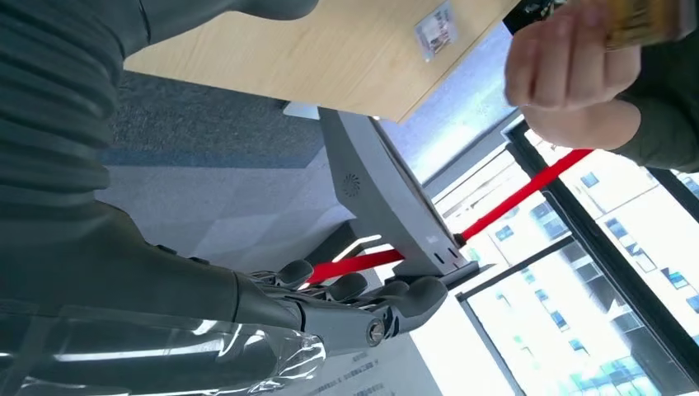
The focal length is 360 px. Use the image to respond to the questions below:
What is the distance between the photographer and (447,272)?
1093mm
